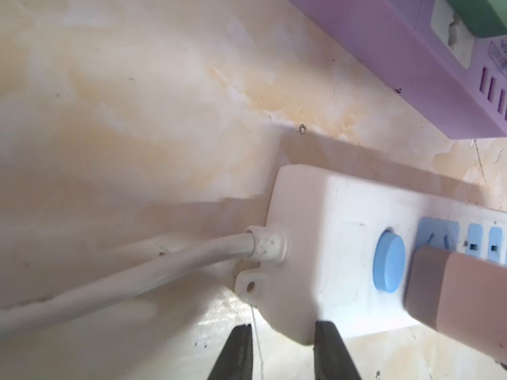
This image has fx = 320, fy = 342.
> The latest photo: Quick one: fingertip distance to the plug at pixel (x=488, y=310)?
0.066 meters
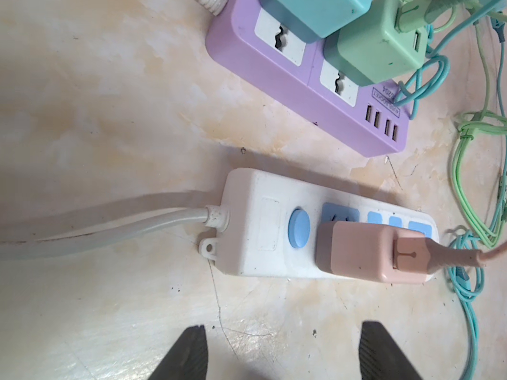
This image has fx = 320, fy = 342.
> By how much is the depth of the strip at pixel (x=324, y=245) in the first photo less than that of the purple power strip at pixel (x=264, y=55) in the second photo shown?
0.077 meters
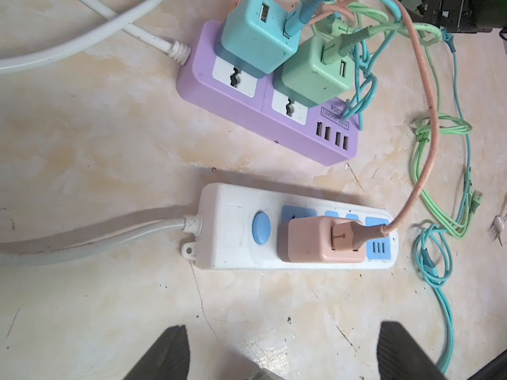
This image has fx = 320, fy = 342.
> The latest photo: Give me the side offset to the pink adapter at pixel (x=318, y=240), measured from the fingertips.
right by 0.024 meters
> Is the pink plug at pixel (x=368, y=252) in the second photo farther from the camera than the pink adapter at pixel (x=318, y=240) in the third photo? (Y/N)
N
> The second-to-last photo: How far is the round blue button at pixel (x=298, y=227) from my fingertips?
0.084 meters
